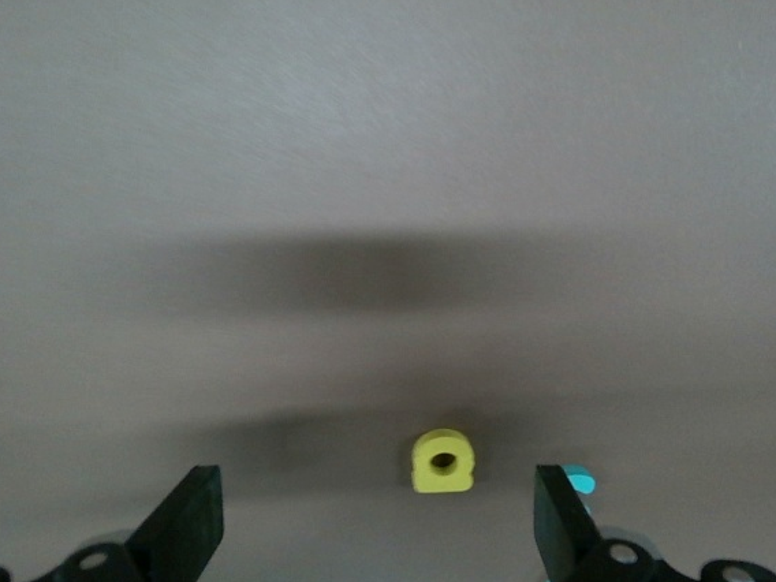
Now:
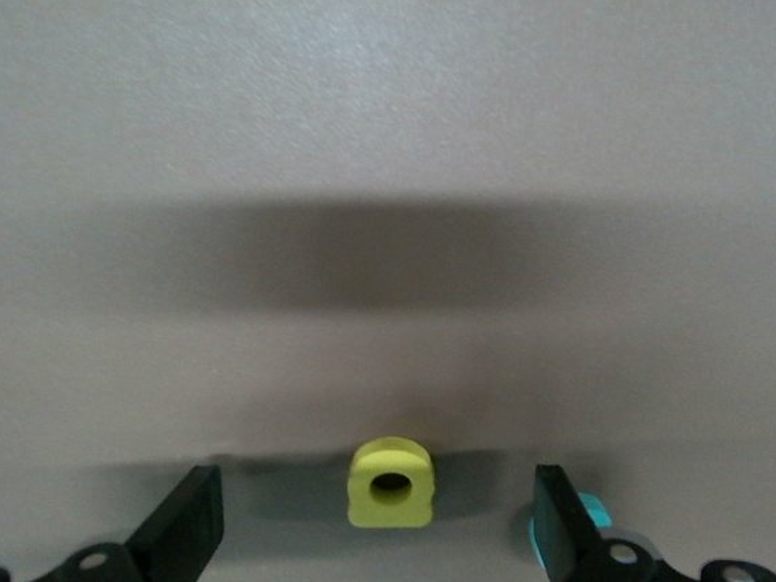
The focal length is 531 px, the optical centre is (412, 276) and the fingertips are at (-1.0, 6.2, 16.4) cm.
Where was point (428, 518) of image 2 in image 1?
[470, 483]
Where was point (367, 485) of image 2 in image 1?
[427, 463]
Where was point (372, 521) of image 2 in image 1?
[431, 488]
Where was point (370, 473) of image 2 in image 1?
[428, 455]
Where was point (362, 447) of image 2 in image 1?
[421, 437]
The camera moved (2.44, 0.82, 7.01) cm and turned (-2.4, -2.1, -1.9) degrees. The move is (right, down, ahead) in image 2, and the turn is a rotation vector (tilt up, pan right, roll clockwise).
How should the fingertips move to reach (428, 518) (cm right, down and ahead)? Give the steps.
Same point in image 1: (470, 483)
Lens distortion: small
With the camera's turn undone = (470, 483) rotated by (2.4, 2.1, 1.9) degrees = (482, 461)
Parallax in y = 461 − 518 = -57 px
Pixels from centre = 461 − 276 = 185 px
Depth = (focal length × move down − pixels from centre × move ahead) / parallax = (531 × 0.82 − 185 × 7.01) / (-57) = (435.42 − 1296.85) / (-57) = -861.43 / (-57) = 15.1 cm
Right of the camera = (x − centre x) × depth / focal length = (428 − 412) × 15.1 / 531 = 0.5 cm
Down from the camera = (y − centre y) × depth / focal length = (518 − 276) × 15.1 / 531 = 6.9 cm
From the fingertips = (right, down, depth) − fingertips = (0.5, 6.9, 15.1) − (-1.0, 6.2, 16.4) = (1.5, 0.7, -1.3) cm
Between the fingers? yes
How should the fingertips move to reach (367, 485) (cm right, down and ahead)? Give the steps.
Same point in image 1: (427, 463)
Lens distortion: small
With the camera's turn undone = (427, 463) rotated by (2.4, 2.1, 1.9) degrees = (440, 439)
Parallax in x = 440 − 367 = 73 px
Pixels from centre = 440 − 412 = 28 px
Depth = (focal length × move right − pixels from centre × move ahead) / parallax = (531 × 2.44 − 28 × 7.01) / 73 = (1295.64 − 196.28) / 73 = 1099.36 / 73 = 15.1 cm
Right of the camera = (x − centre x) × depth / focal length = (367 − 412) × 15.1 / 531 = -1.3 cm
Down from the camera = (y − centre y) × depth / focal length = (485 − 276) × 15.1 / 531 = 5.9 cm
From the fingertips = (right, down, depth) − fingertips = (-1.3, 5.9, 15.1) − (-1.0, 6.2, 16.4) = (-0.3, -0.3, -1.3) cm
Between the fingers? yes
